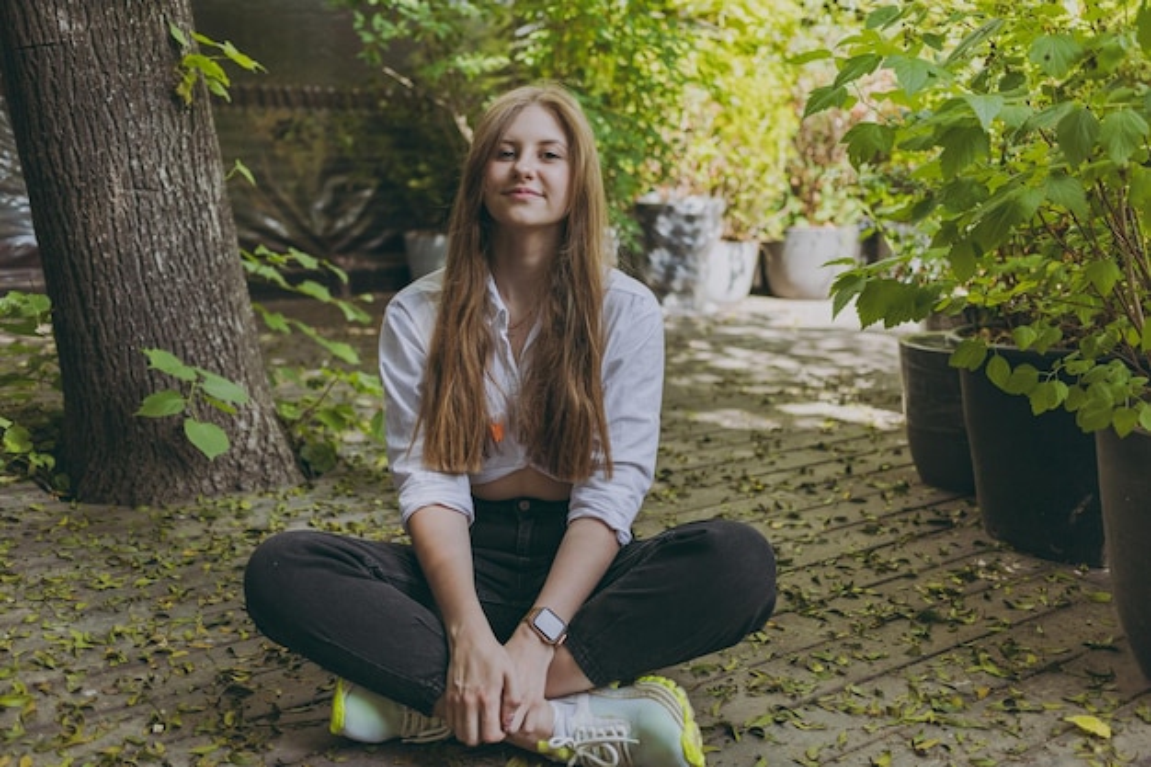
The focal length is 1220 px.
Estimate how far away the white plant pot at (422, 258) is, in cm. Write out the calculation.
Endpoints: (415, 230), (415, 280)
Physical span ~ 29.5 cm
Span in the image = 280 - 230 = 50 px
Depth = focal length * physical span / span in the image = 1220 * 29.5 / 50 = 719.8 cm
